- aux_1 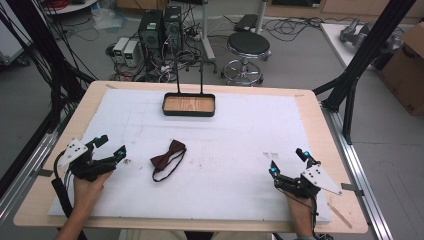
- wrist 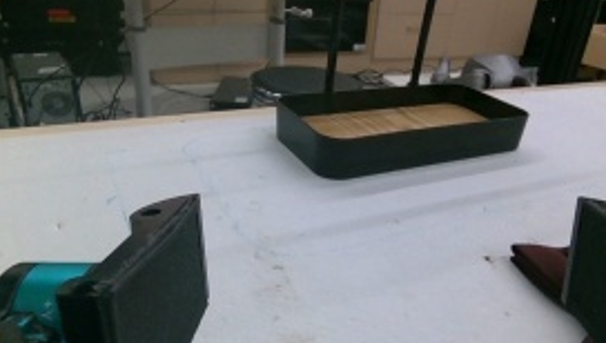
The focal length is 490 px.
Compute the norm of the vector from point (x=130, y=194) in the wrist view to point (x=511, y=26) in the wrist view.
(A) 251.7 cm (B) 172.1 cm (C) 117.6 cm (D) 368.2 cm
D
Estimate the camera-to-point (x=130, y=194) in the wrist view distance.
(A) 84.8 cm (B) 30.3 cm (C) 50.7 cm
B
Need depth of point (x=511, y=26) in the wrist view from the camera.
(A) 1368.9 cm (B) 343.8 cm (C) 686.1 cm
B
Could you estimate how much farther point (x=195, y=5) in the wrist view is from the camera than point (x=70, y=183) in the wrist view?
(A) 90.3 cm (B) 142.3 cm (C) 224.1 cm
C
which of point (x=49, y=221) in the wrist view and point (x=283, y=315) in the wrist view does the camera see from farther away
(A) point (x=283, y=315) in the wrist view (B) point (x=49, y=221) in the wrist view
B
